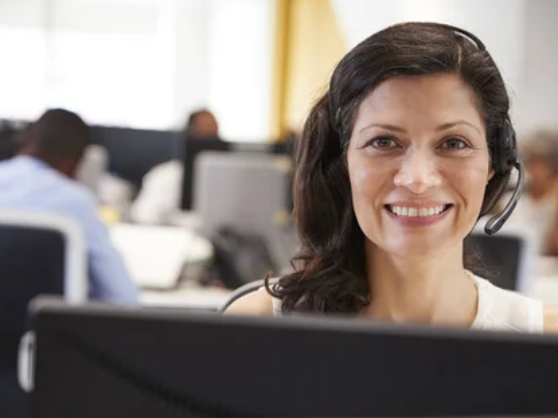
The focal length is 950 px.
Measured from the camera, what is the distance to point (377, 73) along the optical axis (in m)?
1.26

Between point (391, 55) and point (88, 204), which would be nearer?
point (391, 55)

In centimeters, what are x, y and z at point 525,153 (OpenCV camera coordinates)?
(116, -26, 450)

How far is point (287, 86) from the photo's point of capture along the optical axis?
10690 millimetres

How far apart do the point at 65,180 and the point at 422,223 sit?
172 cm

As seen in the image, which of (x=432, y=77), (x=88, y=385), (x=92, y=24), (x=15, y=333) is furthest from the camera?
(x=92, y=24)

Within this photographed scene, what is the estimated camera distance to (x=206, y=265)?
11.6 ft

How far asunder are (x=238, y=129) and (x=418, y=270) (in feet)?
30.9

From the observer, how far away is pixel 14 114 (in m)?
9.72

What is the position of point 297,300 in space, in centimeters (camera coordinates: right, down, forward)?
(3, 13, 134)

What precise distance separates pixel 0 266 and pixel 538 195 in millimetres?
3005

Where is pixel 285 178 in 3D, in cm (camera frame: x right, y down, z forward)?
(3, -12, 366)

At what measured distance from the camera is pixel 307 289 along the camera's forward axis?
4.39 feet

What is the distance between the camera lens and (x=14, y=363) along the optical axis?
2.40m

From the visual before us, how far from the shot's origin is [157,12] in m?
10.2

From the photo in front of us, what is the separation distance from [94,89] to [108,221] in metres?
6.43

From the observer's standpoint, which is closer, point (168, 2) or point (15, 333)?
point (15, 333)

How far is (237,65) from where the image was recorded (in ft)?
34.8

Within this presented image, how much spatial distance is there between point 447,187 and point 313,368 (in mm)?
649

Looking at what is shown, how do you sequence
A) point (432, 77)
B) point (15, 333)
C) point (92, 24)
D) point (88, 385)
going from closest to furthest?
point (88, 385)
point (432, 77)
point (15, 333)
point (92, 24)

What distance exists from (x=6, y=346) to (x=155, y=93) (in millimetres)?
7990

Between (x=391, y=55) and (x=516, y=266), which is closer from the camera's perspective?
(x=391, y=55)

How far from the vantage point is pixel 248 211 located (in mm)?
3678
